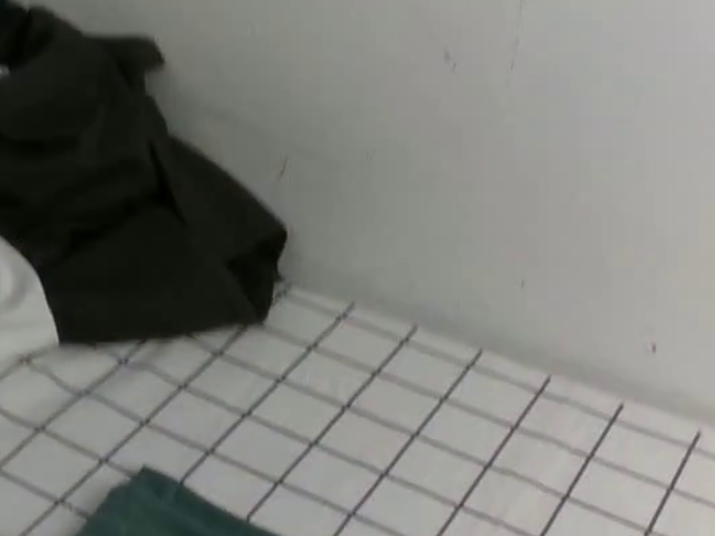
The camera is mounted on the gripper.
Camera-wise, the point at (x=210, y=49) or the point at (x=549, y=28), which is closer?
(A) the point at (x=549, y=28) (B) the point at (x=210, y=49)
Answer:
(A)
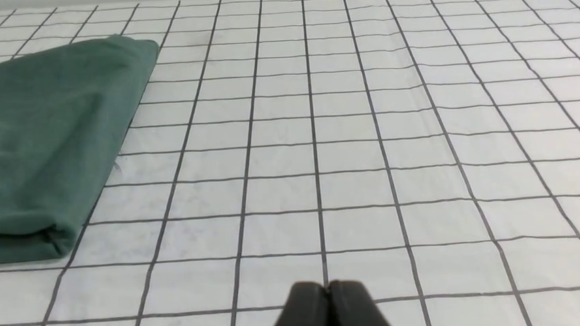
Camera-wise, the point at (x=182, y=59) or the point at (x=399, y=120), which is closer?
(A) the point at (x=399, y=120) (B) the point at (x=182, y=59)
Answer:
(A)
